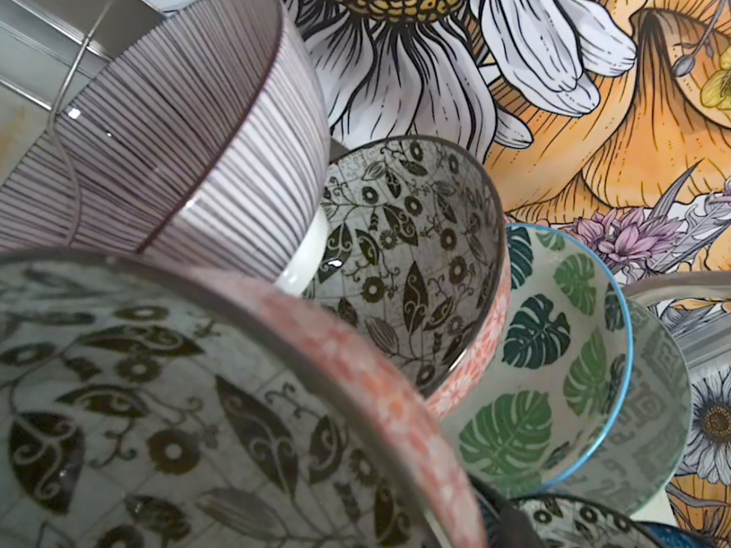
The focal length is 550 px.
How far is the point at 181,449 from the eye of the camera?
5.25 inches

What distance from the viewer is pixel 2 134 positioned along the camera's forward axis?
234 mm

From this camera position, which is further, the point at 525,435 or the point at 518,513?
the point at 525,435

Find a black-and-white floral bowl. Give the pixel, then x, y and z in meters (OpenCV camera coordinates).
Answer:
(114,471), at (-0.050, 0.038, 0.134)

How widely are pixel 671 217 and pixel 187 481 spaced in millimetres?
439

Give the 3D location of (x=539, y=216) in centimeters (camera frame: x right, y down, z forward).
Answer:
(14.4, -4.3, 43.1)

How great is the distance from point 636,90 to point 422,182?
207mm

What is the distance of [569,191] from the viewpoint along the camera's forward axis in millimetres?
409

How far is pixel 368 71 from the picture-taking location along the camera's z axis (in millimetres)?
322

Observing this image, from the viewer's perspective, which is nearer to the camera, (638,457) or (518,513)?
(518,513)

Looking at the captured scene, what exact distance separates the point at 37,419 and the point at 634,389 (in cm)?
24.3

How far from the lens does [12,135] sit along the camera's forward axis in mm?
236

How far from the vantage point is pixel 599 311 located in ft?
0.772

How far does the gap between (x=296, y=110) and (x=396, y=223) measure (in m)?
0.108

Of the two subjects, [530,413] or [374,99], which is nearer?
[530,413]

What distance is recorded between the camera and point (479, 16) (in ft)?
0.962

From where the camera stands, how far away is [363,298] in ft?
0.822

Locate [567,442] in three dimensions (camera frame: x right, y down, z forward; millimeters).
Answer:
(88, 68, 230)
